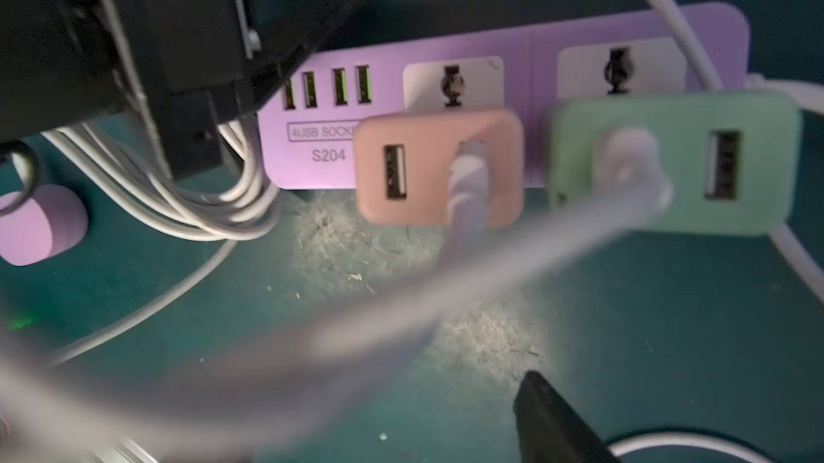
How far is it, along the gripper's heading, from the fingertips to the pink charger at (45, 227)?
I'd say 12.2 centimeters.

How far is it, along the gripper's heading, from the fingertips to the purple power strip at (306, 137)?
I'd say 8.0 centimeters.

How far is it, along the gripper's heading, from the fingertips to the green adapter at (729, 137)?
I'd say 1.0 centimeters.

Before approaching the purple power strip at (306, 137), how far must I move horizontally and vertically to be lined up?
I'd say 3.0 centimeters to the left and 3.7 centimeters up.

What is the two-direction offset between the gripper axis and the green adapter at (729, 137)?
Needs 7.0 centimeters to the right and 6.2 centimeters up to point at the green adapter at (729, 137).

